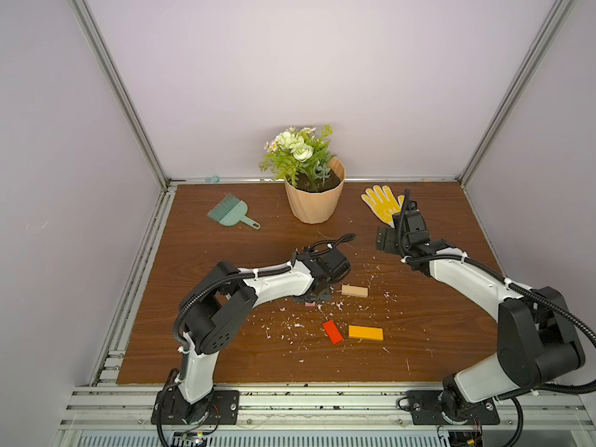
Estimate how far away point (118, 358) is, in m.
0.85
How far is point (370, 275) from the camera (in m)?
0.97
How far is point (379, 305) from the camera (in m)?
0.92
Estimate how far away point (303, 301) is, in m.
0.83
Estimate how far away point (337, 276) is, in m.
0.76
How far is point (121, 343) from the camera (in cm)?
87.6
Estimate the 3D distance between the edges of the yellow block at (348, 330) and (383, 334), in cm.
9.3
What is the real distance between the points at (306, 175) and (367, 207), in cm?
30.1
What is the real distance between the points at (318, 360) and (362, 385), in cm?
12.3
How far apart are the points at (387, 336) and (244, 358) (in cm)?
38.9
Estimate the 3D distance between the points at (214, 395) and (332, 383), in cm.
29.1
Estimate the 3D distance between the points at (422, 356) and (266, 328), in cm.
41.9
